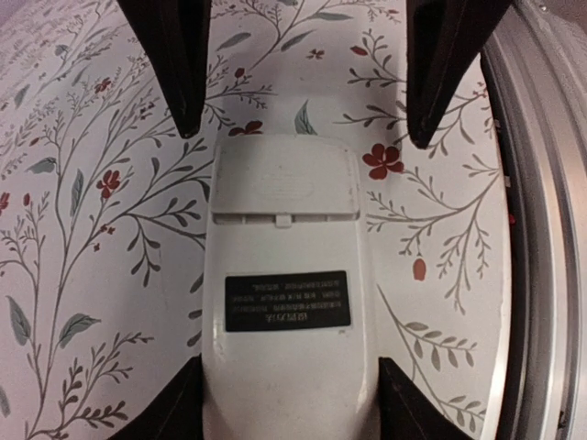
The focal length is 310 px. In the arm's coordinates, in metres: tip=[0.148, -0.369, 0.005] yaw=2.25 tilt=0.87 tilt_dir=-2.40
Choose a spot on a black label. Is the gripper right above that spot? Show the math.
Black label: at (292, 302)
Where the gripper would land: (292, 373)
Error right in the image: about 0.001 m
Error up in the image: about 0.022 m
Image right, in the arm's axes = (cos(yaw), sin(yaw)) = (cos(2.25), sin(2.25)) = (-0.628, 0.778)
Image up, in the arm's axes = (-sin(yaw), cos(yaw)) = (-0.778, -0.628)
Move = error right * image right + error up * image up = 0.001 * (-0.628, 0.778) + 0.022 * (-0.778, -0.628) = (-0.018, -0.013) m
Goal = tip + move = (0.148, -0.369) + (-0.018, -0.013) = (0.130, -0.382) m
Length of the move = sqrt((-0.018)^2 + (-0.013)^2) = 0.022 m
Lined up (within 0.02 m)? 0.022 >= 0.02, so no
